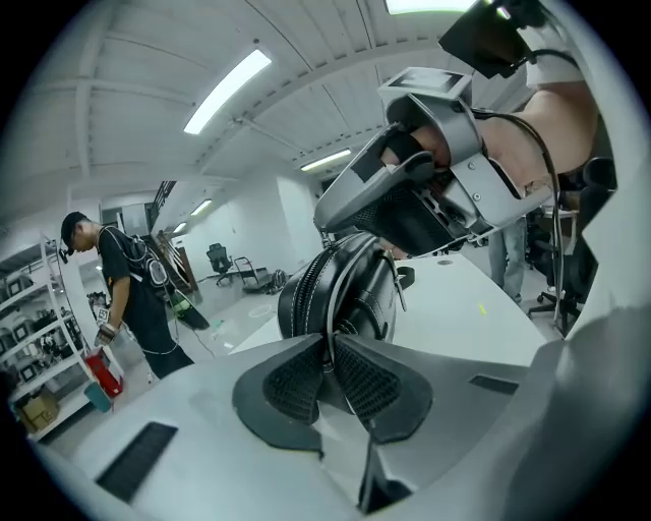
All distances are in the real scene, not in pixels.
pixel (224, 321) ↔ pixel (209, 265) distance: 3.5 m
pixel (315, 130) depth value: 2.4 m
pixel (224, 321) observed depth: 2.1 m
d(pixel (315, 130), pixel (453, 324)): 3.5 m
